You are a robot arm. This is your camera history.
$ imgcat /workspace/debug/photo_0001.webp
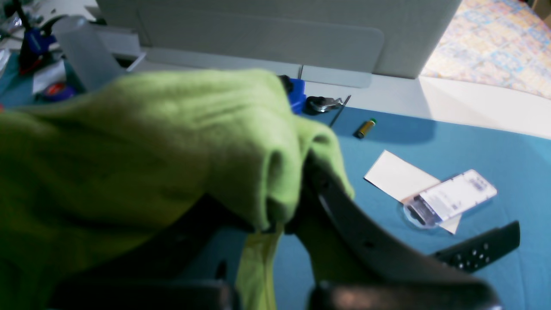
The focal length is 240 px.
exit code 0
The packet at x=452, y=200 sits 31.0 centimetres from the camera.
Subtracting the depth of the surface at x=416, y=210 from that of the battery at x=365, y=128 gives 8.3 centimetres.
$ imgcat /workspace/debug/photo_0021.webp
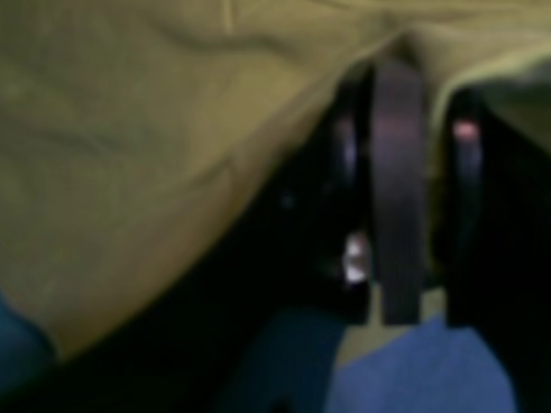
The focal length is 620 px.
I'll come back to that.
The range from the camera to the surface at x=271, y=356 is 7.0 centimetres.
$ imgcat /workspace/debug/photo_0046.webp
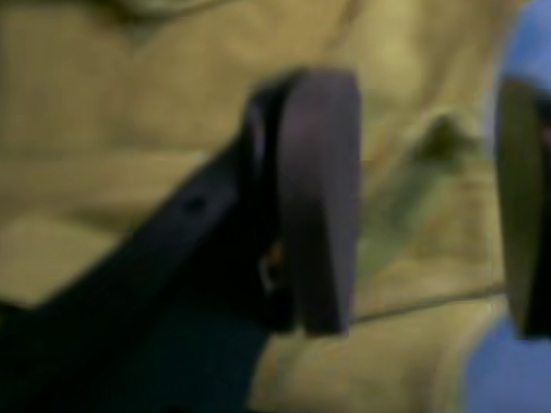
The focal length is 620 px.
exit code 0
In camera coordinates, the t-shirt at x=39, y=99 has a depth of 30.0 centimetres.
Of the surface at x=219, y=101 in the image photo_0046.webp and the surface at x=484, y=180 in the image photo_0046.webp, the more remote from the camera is the surface at x=219, y=101 in the image photo_0046.webp.
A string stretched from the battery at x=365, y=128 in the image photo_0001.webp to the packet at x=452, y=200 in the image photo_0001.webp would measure 15.8 centimetres.
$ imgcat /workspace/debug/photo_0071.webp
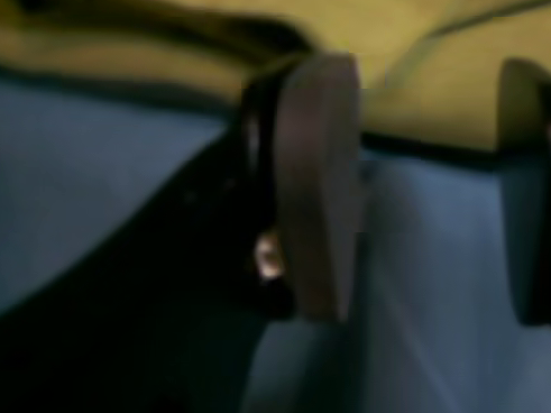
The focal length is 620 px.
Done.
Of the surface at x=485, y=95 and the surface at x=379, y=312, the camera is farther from the surface at x=379, y=312.
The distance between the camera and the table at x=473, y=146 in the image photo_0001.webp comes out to 36.4 centimetres.
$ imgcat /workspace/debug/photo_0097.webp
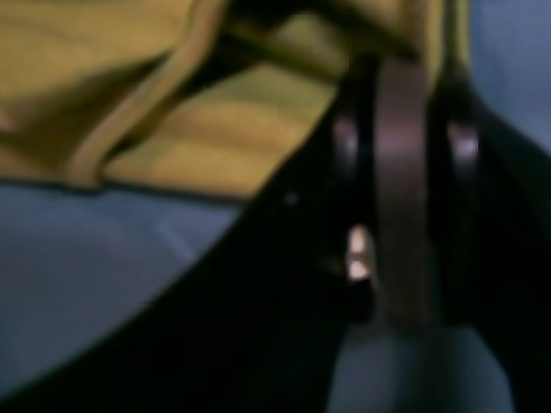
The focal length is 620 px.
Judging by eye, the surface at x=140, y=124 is 15.1 centimetres from the camera.
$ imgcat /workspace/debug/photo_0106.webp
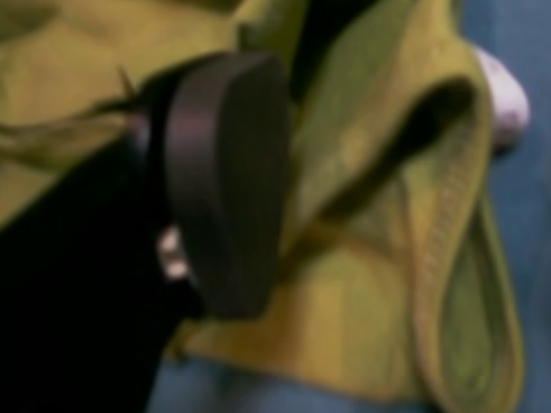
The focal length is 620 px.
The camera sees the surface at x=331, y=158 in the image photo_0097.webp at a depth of 8.8 centimetres.
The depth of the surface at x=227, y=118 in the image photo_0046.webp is 26.4 centimetres.
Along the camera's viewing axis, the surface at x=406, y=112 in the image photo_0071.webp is 13.7 centimetres out.
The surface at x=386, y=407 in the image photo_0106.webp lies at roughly 14.1 centimetres from the camera.
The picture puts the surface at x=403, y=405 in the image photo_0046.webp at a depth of 20.3 centimetres.
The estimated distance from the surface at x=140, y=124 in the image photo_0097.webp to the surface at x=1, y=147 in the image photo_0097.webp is 4.9 centimetres.
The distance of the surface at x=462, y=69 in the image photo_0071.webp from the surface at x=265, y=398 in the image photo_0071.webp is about 10.0 centimetres.
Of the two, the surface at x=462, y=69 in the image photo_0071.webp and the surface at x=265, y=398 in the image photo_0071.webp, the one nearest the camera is the surface at x=462, y=69 in the image photo_0071.webp.
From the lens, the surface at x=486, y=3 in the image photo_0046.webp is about 22.4 centimetres away.
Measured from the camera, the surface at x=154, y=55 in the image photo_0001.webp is 52.4 centimetres away.
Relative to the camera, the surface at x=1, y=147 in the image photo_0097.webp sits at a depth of 18.0 centimetres.
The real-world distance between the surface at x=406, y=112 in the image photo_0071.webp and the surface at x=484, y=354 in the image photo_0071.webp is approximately 6.3 centimetres.
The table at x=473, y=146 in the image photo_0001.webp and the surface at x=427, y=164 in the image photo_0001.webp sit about 8.4 centimetres from each other.
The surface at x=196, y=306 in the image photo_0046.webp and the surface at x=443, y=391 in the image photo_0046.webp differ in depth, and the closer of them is the surface at x=196, y=306 in the image photo_0046.webp.
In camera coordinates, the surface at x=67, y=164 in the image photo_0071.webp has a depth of 20.6 centimetres.
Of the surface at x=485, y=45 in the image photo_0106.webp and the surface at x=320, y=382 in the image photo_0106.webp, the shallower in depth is the surface at x=485, y=45 in the image photo_0106.webp.
